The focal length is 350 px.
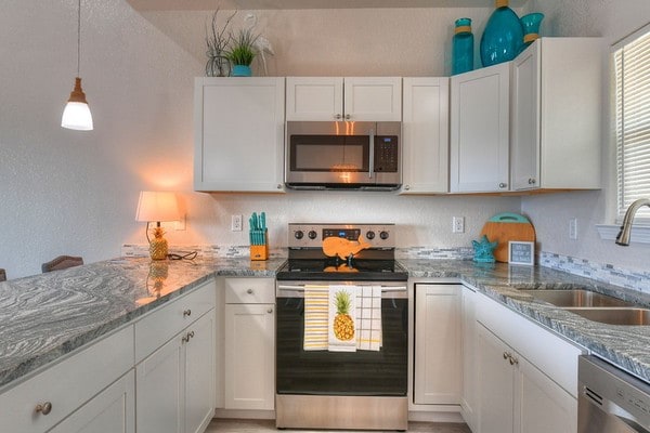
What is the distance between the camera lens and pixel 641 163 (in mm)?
1516

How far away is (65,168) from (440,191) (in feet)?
9.11

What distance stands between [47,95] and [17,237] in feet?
3.70

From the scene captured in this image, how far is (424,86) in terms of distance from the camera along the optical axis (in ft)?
7.33

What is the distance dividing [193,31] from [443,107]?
6.27ft

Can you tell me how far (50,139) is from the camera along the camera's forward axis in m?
2.69

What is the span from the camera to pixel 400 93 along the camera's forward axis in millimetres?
2234

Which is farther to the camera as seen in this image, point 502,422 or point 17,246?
point 17,246

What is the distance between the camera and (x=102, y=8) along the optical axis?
103 inches

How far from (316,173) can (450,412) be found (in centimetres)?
165

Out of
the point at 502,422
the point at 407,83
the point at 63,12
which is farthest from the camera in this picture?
the point at 63,12

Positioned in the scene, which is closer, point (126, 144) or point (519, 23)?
point (519, 23)

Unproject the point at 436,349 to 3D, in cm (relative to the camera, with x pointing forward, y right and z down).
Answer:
(199, 64, 76)

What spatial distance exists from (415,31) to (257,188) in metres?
1.62

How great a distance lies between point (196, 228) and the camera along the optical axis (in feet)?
8.51

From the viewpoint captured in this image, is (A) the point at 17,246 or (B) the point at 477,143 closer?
(B) the point at 477,143

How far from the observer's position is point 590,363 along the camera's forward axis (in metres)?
0.94

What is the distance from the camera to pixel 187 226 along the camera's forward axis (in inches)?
102

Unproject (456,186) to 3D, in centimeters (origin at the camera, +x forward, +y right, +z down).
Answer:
(222, 84, -19)

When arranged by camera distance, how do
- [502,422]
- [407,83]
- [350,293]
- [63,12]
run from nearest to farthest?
[502,422]
[350,293]
[407,83]
[63,12]

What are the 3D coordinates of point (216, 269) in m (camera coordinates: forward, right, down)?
(2.00, -0.63, 0.30)

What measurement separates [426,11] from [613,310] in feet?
7.30

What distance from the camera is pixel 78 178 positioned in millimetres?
2648
